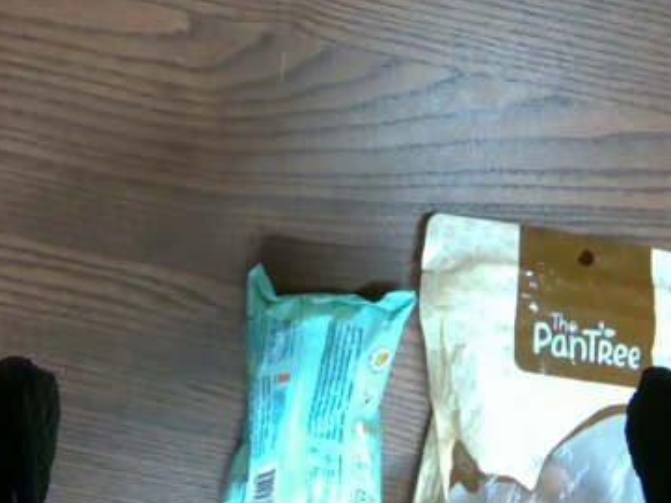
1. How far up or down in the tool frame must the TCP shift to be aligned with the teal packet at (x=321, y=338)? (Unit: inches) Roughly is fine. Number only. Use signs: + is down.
4
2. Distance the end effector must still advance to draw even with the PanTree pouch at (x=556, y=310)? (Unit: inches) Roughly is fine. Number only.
6
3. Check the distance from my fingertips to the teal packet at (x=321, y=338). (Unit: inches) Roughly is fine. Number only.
7
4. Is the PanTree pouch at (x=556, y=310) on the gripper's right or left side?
right
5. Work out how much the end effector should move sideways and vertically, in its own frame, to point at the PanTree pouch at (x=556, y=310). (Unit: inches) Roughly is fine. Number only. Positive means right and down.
[4, 4]
